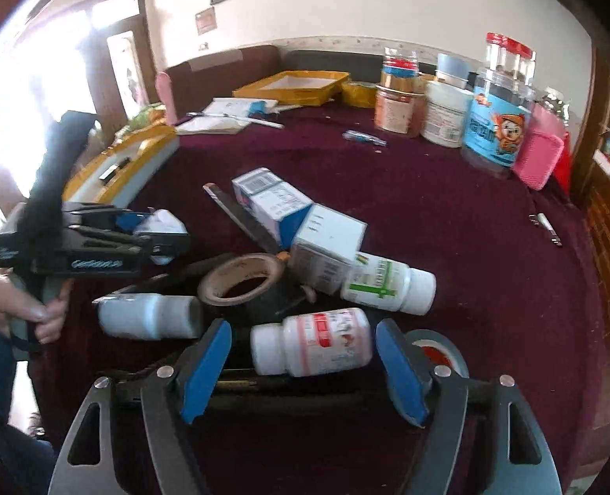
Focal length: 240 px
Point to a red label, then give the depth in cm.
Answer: x=313, y=346, 11 cm
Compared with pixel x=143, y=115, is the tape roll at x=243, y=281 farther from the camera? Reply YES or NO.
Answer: NO
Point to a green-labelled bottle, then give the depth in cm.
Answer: x=388, y=284, 14 cm
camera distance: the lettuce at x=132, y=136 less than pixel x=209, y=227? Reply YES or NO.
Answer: no lettuce in view
